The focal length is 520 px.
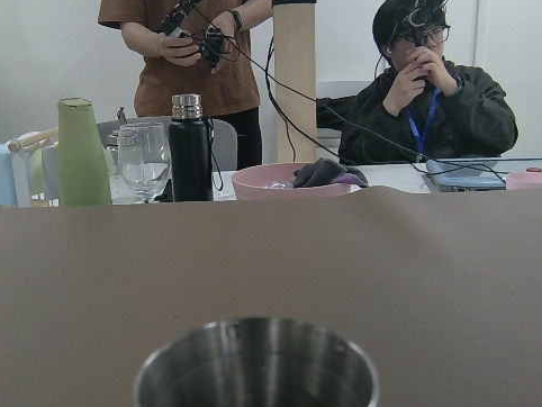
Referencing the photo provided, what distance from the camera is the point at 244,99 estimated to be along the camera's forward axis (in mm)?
1632

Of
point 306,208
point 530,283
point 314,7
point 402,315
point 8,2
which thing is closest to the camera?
point 402,315

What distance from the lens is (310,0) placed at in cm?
118.9

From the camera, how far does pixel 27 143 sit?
2.612 feet

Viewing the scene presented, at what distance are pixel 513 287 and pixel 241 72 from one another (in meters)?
1.321

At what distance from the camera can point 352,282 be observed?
0.423 m

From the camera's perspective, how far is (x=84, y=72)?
2.470m

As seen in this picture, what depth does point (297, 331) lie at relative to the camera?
9.38 inches

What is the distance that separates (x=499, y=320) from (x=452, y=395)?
0.323 ft

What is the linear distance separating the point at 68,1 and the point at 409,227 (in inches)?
91.61

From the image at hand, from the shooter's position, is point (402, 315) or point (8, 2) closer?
point (402, 315)

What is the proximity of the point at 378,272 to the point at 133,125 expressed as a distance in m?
0.453

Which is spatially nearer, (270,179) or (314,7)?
(270,179)

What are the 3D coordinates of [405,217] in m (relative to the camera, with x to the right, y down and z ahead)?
(0.148, 0.016, 0.586)

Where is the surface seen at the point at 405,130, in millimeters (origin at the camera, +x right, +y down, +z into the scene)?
(384, -208, 1517)

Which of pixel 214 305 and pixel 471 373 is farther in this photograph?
pixel 214 305

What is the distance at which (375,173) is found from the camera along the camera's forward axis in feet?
4.228

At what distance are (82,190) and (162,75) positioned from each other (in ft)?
3.073

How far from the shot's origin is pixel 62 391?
29.1 centimetres

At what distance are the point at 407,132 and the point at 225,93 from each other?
55.2 centimetres

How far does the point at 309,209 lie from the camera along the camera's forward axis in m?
0.626

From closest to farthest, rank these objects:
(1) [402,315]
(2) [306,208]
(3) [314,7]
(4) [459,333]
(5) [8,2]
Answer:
(4) [459,333]
(1) [402,315]
(2) [306,208]
(3) [314,7]
(5) [8,2]

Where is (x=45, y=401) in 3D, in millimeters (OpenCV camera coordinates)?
(-124, 110, 283)
